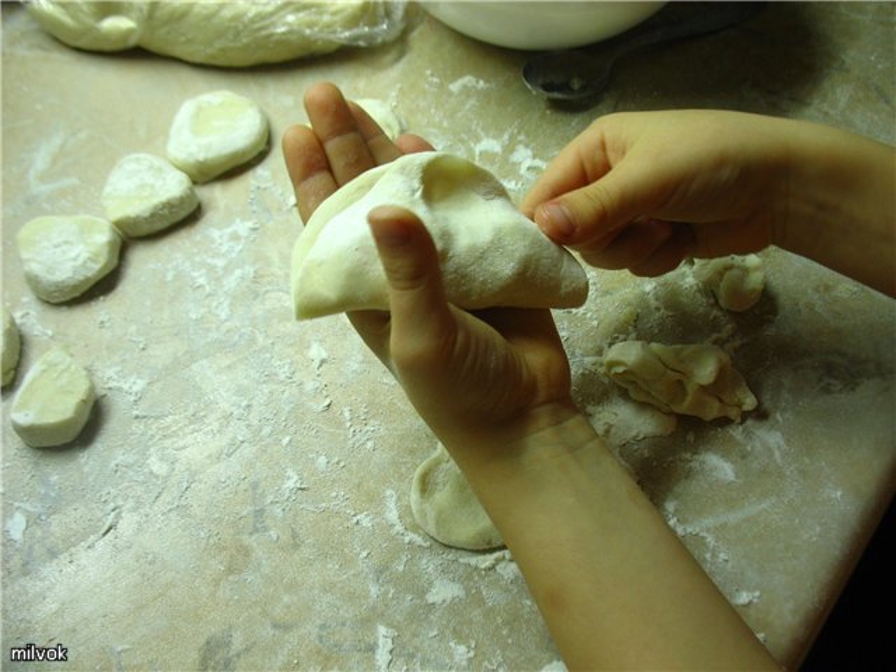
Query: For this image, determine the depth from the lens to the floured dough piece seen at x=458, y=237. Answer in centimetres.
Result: The depth of the floured dough piece seen at x=458, y=237 is 34.7 centimeters.
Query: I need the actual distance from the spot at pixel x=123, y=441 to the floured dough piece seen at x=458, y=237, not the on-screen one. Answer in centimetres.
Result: The estimated distance from the floured dough piece seen at x=458, y=237 to the spot at pixel x=123, y=441 is 17.6 centimeters.
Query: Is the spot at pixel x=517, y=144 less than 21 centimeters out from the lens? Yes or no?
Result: no
